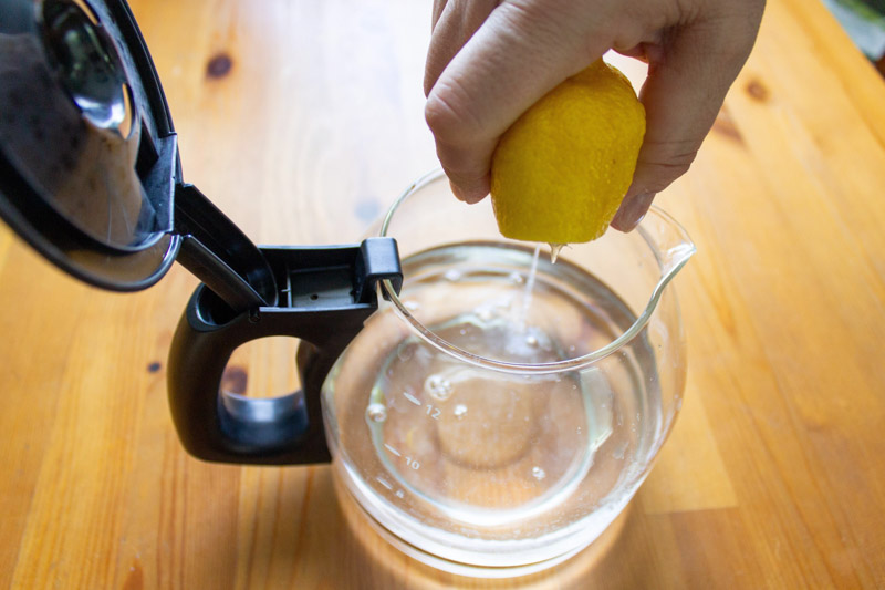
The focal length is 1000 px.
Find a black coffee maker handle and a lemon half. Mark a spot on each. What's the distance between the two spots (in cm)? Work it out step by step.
Black coffee maker handle: at (301, 316), depth: about 33.9 cm
Lemon half: at (569, 159), depth: about 32.4 cm
Offset across the image: about 10.2 cm
Depth offset = 33.9 - 32.4 = 1.5 cm
Straight-line distance = sqrt(offset across the image^2 + depth offset^2) = sqrt(10.2^2 + 1.5^2) = 10.3 cm
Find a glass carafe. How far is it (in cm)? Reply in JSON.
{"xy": [508, 385], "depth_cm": 40.0}
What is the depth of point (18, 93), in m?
0.259
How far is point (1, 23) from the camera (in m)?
0.263
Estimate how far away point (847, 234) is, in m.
0.505
